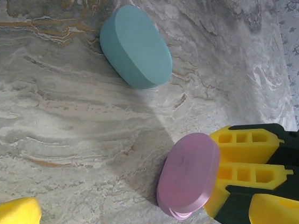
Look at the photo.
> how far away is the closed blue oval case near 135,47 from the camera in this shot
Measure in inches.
5.4 in
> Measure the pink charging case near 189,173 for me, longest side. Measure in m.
0.068 m
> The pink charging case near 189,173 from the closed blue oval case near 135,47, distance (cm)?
9.2 cm
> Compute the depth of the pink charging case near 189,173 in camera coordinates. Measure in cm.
14.4 cm
